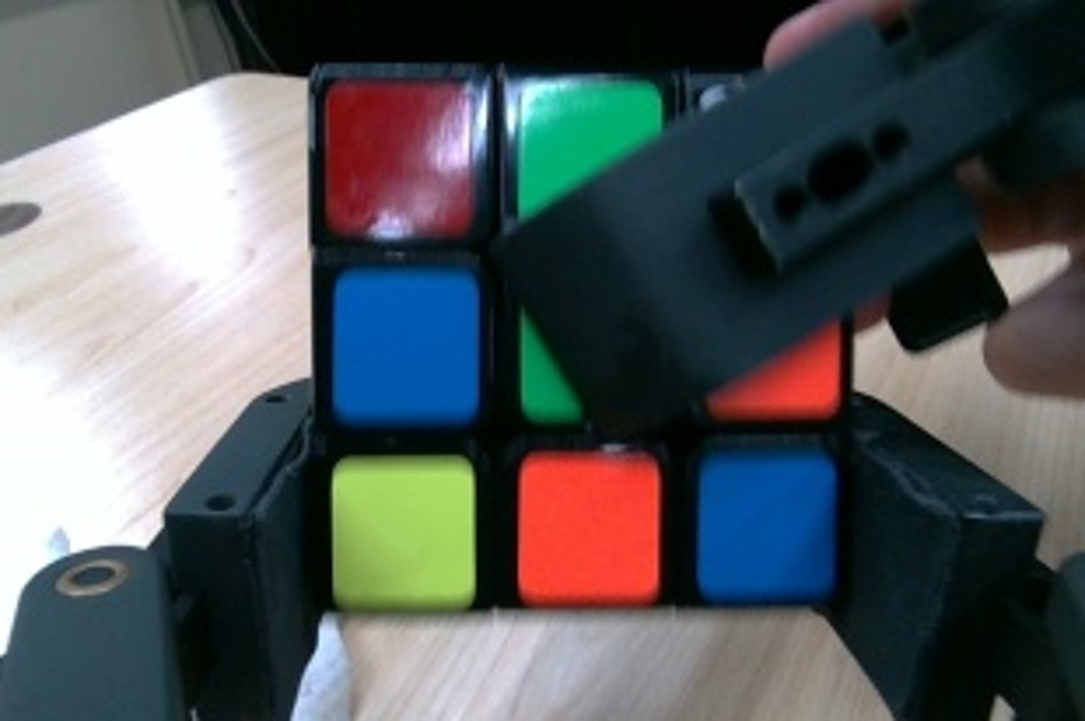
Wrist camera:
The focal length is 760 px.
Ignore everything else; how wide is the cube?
around 0.015 meters
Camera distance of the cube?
around 0.077 meters
